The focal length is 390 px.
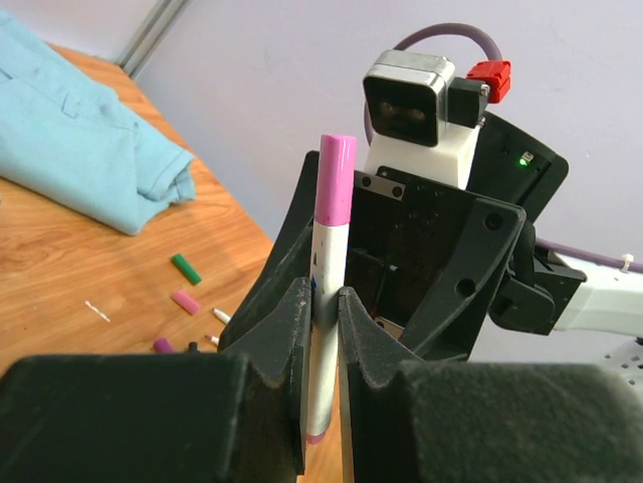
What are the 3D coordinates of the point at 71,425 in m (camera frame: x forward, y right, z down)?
(0.030, -0.020, 0.014)

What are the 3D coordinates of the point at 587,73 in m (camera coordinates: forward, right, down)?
(0.583, 0.390, -0.257)

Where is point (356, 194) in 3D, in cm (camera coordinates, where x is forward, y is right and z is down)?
(23.0, 1.7, -2.9)

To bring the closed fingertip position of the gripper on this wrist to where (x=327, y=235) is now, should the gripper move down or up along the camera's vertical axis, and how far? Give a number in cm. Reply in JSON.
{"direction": "up", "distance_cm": 2.2}

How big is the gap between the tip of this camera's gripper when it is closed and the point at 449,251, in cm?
8.1

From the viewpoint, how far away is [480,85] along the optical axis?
18.3cm

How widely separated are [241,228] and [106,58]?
0.413 meters

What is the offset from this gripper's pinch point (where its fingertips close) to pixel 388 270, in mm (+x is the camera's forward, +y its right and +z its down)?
(69, 34, -5)

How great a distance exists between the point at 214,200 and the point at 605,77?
628mm

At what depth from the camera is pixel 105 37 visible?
26.54 inches

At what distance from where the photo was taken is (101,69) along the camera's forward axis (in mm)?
648

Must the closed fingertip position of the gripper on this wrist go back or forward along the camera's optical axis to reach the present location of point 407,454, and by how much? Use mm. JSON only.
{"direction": "back", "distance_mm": 112}

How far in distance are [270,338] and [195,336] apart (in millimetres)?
347

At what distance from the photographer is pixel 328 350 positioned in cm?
14.8

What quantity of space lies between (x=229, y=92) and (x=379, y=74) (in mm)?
604

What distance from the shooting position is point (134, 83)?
763 mm

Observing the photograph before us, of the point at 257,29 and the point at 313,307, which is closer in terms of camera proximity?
the point at 313,307

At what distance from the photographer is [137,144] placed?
505mm

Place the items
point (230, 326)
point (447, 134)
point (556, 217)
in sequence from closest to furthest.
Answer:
1. point (230, 326)
2. point (447, 134)
3. point (556, 217)

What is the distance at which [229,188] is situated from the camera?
759mm

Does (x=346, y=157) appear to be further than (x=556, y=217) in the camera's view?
No

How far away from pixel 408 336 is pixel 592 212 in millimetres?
606

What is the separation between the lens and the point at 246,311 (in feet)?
0.614

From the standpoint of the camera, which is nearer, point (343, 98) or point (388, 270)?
point (388, 270)

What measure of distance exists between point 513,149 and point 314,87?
1.677ft

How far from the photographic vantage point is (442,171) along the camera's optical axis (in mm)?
213

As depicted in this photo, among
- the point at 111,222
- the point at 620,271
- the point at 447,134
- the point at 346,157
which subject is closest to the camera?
the point at 346,157
